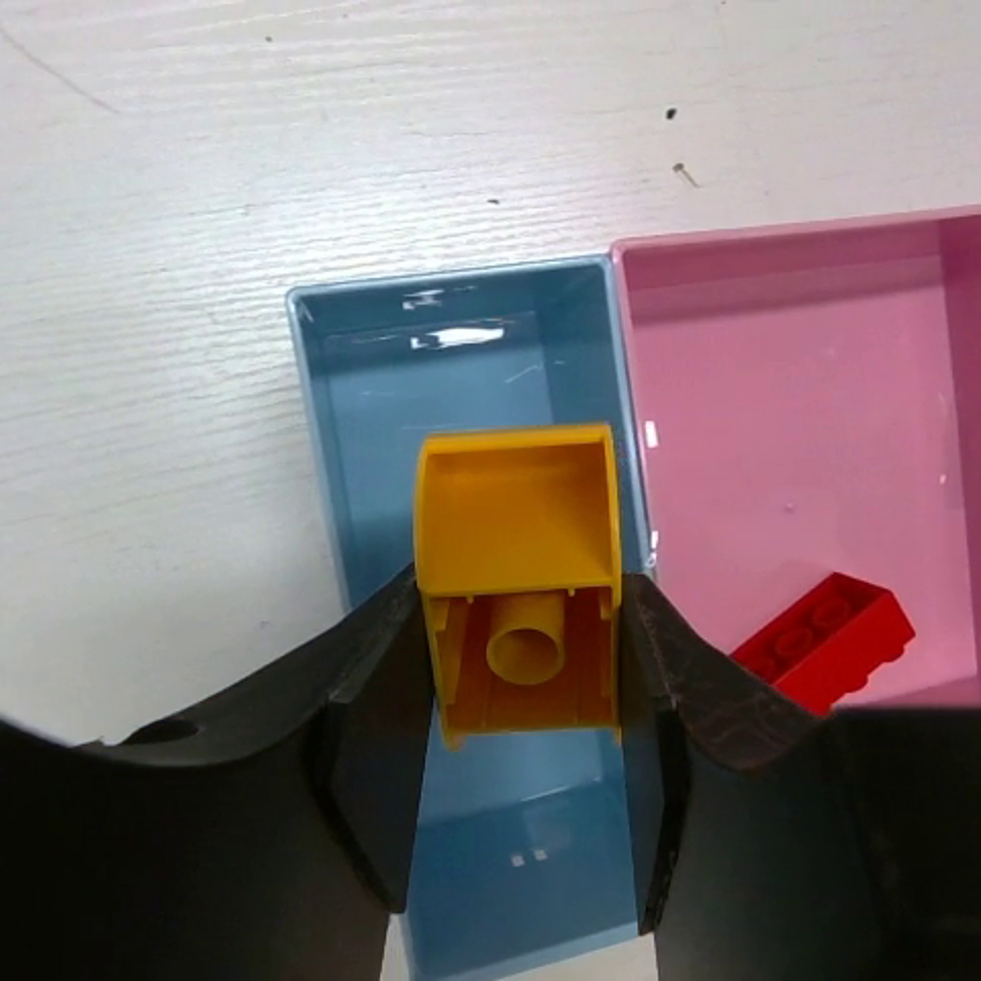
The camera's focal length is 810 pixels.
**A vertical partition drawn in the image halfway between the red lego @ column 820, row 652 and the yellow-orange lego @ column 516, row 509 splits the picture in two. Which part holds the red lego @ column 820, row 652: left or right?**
Right

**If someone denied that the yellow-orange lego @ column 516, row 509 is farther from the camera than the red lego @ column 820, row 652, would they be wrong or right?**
Right

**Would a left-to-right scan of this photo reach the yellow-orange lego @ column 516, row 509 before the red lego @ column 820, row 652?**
Yes

